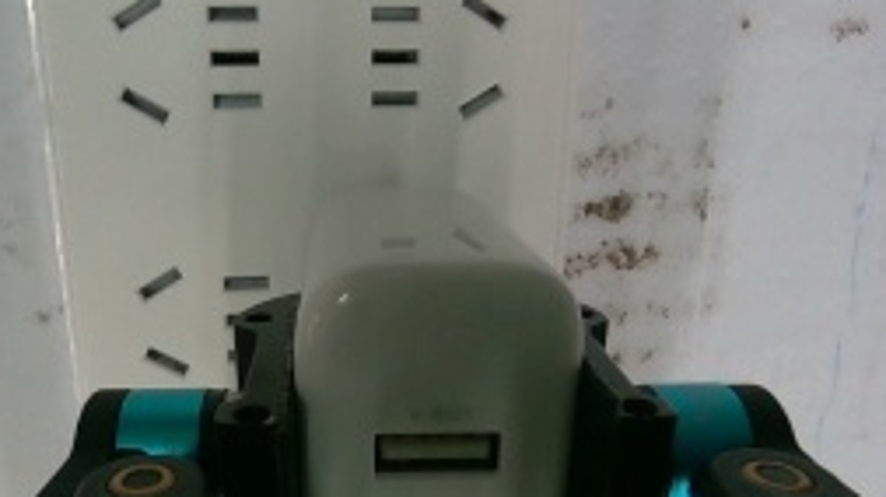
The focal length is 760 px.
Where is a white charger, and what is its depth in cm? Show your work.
Pixel: (439, 323)
Edges: (307, 419), (568, 449)
Size in the image = sqrt((568 - 307)^2 + (449 - 419)^2) = 263 px
Real size: about 3.1 cm
Depth = focal length * real size / size in the image = 760 * 3.1 / 263 = 9.0 cm
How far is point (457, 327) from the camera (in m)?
0.083
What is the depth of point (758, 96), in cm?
15.8
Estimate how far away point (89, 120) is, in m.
0.118
